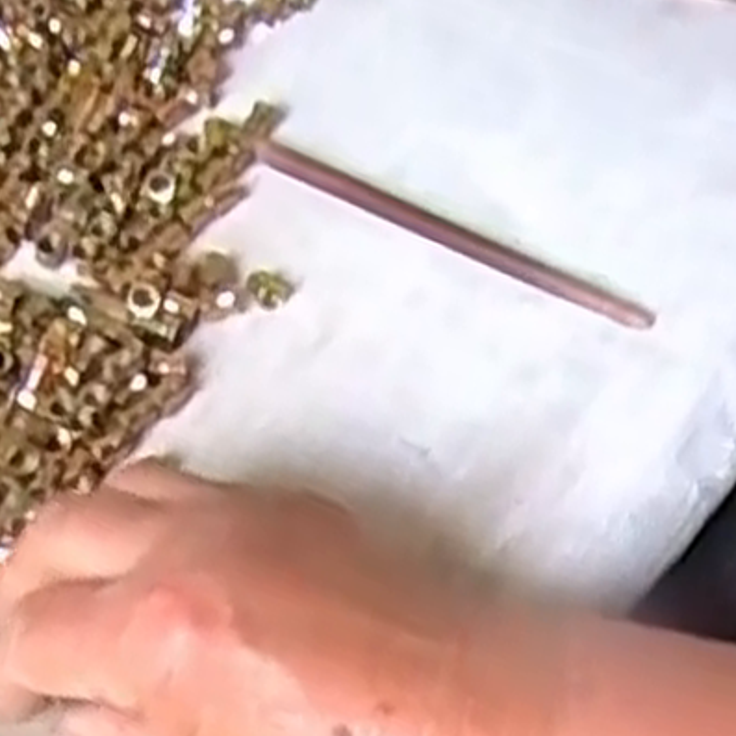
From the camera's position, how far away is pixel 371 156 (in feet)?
1.564

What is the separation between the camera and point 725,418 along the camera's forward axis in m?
0.398

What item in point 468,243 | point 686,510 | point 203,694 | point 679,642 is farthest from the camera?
point 468,243

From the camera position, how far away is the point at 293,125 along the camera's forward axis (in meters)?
0.487

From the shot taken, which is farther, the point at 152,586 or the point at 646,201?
the point at 646,201

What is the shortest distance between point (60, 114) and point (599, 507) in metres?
0.231

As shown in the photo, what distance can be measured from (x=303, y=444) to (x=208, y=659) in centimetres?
11.8

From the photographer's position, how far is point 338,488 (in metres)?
0.397

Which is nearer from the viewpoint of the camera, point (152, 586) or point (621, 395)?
point (152, 586)

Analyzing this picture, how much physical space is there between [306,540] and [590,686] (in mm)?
66

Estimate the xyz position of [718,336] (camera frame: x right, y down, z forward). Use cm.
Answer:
(9.6, -0.9, 40.7)

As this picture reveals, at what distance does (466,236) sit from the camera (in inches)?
17.38

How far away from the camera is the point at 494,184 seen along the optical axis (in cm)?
45.9

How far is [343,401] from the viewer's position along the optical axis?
41.2 centimetres

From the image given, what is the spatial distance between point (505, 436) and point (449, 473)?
0.019 meters

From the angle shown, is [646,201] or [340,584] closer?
[340,584]

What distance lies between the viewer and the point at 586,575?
0.363 meters

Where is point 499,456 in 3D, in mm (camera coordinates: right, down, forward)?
(35, 23, 390)

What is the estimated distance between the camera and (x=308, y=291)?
1.447 ft

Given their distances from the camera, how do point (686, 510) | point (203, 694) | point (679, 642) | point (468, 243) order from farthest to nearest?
point (468, 243) > point (686, 510) > point (679, 642) > point (203, 694)

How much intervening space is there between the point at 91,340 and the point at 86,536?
0.105m

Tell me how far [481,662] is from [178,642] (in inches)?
2.41

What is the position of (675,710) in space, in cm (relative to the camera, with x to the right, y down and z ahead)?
(6.3, 7.0, 30.8)
